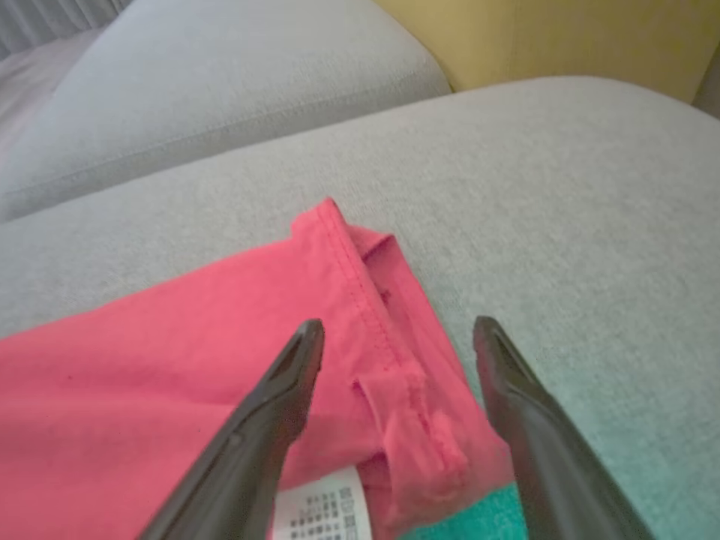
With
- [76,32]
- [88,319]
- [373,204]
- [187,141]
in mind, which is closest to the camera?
[88,319]

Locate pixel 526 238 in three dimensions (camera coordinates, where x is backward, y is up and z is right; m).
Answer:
(-0.161, 0.014, 0.074)

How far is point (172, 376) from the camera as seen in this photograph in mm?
129

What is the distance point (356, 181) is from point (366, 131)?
0.073 m

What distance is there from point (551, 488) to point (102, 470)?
0.124m

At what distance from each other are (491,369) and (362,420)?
40 millimetres

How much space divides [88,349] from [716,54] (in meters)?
0.664

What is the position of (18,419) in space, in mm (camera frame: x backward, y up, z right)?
(-125, -50, -114)

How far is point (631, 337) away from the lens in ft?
0.395

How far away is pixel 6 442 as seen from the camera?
120 millimetres

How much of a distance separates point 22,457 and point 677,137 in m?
0.343

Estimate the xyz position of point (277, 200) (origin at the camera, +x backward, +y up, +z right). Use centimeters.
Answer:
(-21.5, 3.8, -4.6)

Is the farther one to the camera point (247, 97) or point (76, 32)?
point (76, 32)

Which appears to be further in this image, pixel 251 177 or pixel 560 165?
pixel 251 177

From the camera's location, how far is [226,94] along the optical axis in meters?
0.425

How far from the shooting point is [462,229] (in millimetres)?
172

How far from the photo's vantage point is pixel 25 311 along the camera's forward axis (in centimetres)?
18.2

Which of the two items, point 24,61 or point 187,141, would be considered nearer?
point 187,141

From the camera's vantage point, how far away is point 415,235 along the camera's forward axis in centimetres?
17.2

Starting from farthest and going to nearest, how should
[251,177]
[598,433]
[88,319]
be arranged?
[251,177] → [88,319] → [598,433]

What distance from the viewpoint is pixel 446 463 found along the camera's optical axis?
89 millimetres

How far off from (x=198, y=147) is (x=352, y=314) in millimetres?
366

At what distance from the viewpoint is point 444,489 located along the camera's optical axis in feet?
0.289
